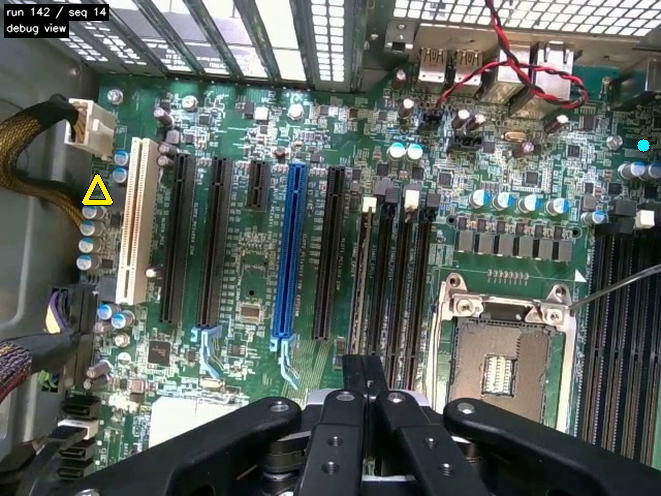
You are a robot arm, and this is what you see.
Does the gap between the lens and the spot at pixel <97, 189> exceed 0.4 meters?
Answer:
No
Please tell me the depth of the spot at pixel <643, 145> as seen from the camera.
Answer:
About 0.214 meters
